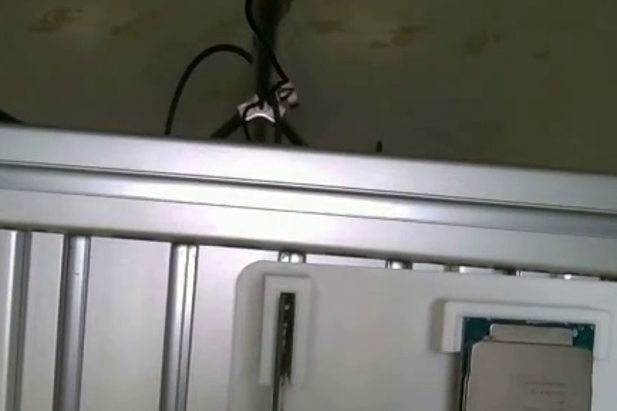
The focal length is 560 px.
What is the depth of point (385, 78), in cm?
105.8
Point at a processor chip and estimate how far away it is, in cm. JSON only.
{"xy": [528, 371], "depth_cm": 18.7}
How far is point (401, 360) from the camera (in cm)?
20.0
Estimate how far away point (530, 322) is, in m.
0.191
